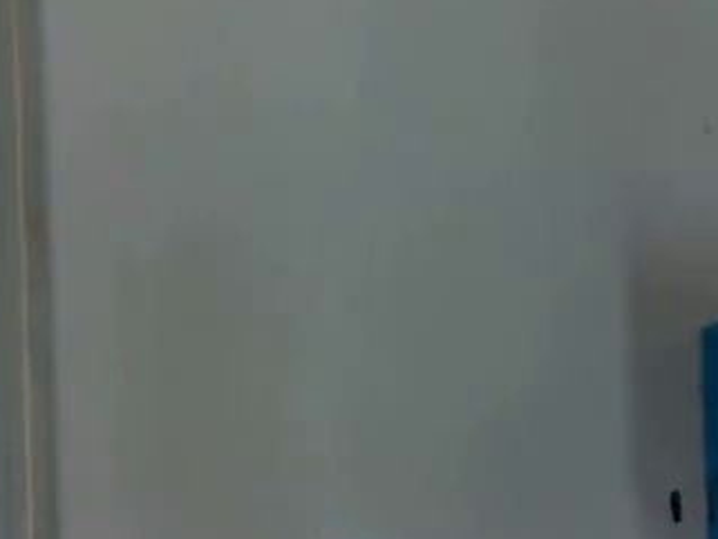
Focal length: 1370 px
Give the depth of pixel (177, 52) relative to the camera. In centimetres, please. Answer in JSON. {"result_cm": 21.7}
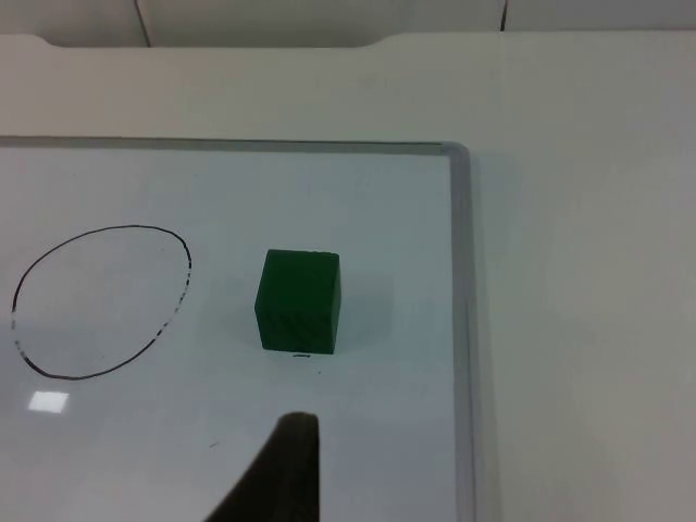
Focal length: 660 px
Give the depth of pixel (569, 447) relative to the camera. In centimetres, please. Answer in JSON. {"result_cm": 39.7}
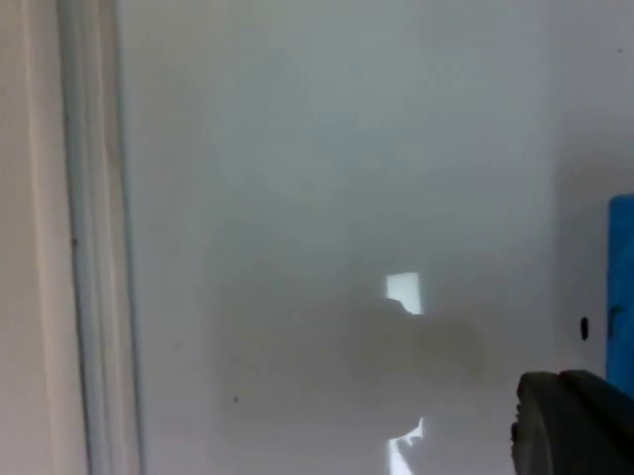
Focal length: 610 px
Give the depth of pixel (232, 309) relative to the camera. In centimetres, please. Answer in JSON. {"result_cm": 13.2}
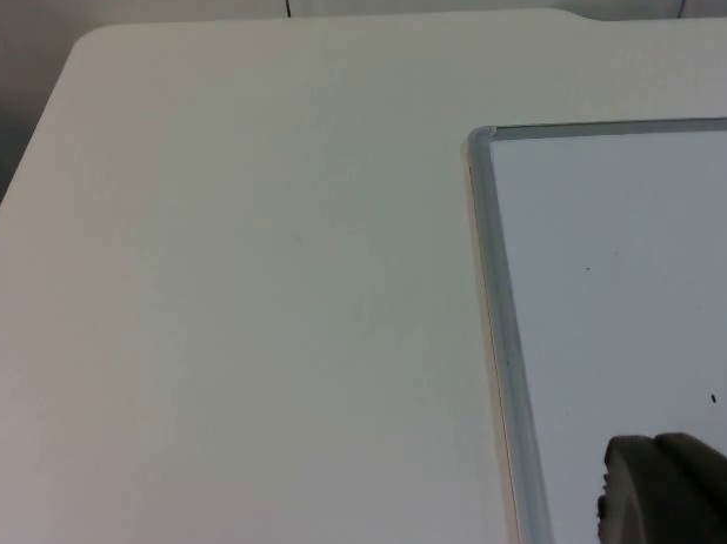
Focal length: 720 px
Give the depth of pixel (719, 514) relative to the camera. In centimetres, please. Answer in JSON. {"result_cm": 9.1}
